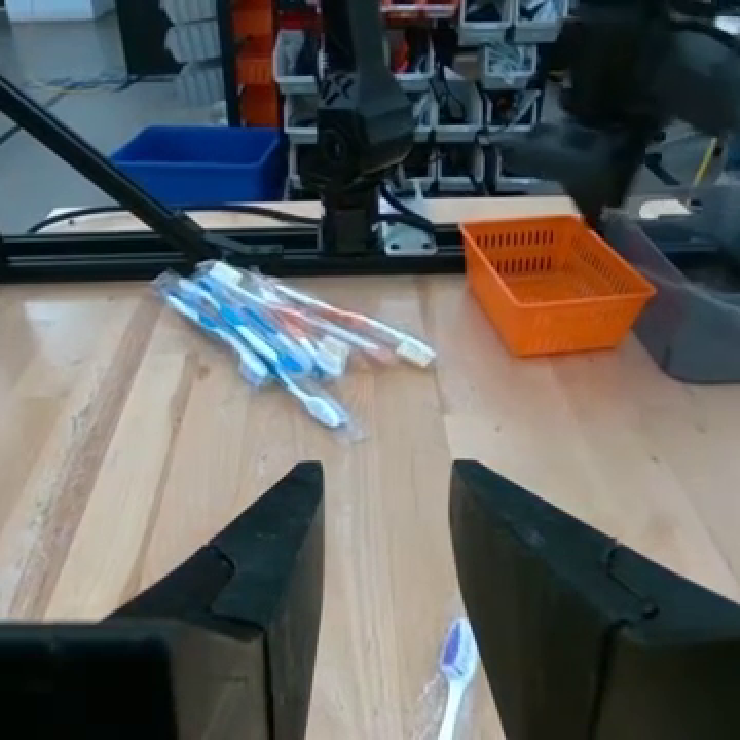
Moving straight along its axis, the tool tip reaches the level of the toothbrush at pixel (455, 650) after 16.3 centimetres.
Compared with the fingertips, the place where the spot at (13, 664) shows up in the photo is lower.
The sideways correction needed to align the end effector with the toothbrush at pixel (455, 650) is 5.6 centimetres right.
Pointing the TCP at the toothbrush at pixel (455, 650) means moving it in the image down.
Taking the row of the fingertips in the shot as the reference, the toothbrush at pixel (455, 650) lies below it.
